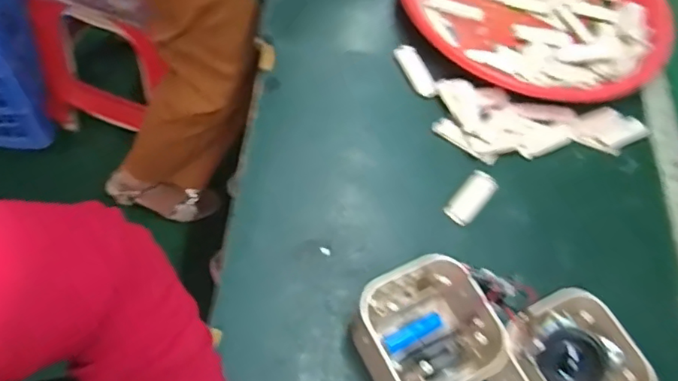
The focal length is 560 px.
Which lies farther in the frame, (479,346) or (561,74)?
(561,74)

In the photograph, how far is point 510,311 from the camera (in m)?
0.407

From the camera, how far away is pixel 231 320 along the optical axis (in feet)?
1.419

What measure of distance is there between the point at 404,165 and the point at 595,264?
0.186m

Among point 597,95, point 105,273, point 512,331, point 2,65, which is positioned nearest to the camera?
point 105,273

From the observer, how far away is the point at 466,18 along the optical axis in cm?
61.7

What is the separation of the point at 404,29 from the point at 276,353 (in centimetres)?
36.8

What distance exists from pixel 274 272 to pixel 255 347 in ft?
0.195

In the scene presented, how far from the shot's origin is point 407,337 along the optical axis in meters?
0.436

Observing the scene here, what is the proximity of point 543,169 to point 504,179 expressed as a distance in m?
0.042

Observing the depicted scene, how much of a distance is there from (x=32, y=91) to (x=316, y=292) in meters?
1.023

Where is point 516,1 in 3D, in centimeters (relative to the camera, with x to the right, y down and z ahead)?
(20.1, -21.6, 64.1)

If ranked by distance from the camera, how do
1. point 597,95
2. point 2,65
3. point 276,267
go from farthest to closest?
point 2,65, point 597,95, point 276,267

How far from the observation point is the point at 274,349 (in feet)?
1.412

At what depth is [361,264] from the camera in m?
0.466

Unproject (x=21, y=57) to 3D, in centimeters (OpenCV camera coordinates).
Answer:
(-65.6, -27.4, 112.0)

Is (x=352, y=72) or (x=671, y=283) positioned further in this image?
(x=352, y=72)

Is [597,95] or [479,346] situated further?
[597,95]

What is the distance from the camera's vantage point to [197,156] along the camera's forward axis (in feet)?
3.422

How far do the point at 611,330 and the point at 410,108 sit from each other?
26.4cm

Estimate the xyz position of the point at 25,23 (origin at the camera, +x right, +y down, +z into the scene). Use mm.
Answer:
(-620, -330, 1073)

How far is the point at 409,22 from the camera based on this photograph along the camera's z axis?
61.0 centimetres

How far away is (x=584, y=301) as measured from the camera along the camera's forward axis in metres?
0.414
